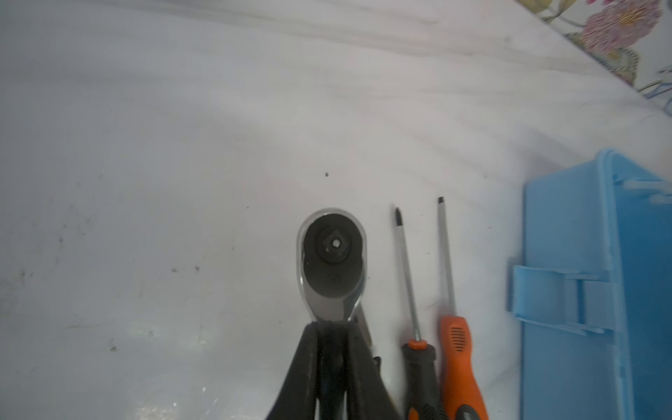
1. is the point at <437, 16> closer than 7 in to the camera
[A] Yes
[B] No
B
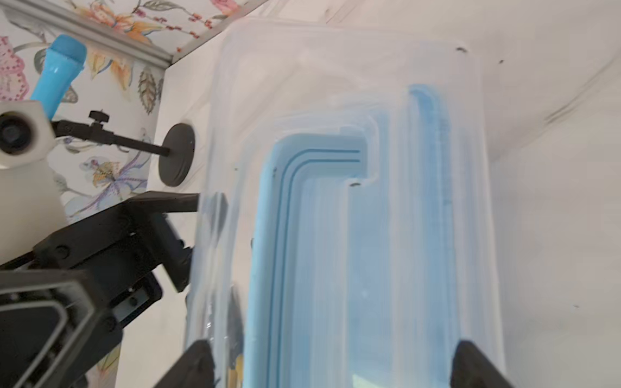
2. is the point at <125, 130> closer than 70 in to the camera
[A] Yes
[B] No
A
